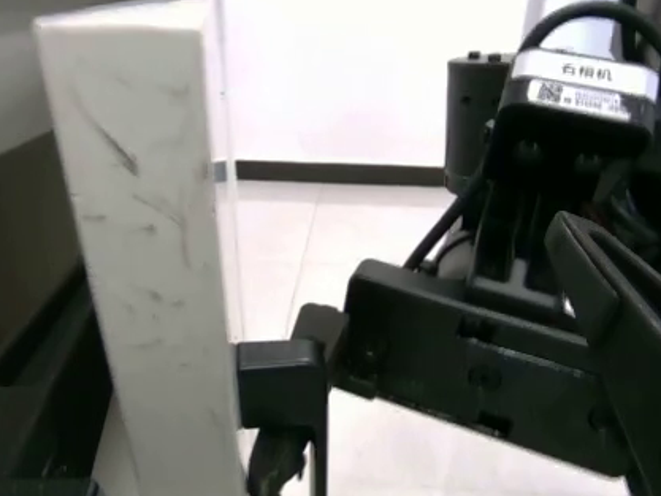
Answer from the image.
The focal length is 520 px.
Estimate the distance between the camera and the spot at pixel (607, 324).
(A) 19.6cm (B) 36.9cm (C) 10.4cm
C
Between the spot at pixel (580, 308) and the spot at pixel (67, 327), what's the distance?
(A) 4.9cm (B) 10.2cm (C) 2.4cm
B
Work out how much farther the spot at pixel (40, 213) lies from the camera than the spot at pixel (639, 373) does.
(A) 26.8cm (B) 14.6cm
B
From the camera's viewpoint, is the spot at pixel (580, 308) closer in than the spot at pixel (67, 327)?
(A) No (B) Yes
A
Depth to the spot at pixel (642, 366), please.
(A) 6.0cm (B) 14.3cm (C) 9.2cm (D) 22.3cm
C
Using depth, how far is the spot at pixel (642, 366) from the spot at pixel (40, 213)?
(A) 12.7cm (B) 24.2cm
B
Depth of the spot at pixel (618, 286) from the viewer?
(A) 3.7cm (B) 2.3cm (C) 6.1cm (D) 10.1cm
D
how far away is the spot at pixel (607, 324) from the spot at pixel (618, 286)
0.8cm
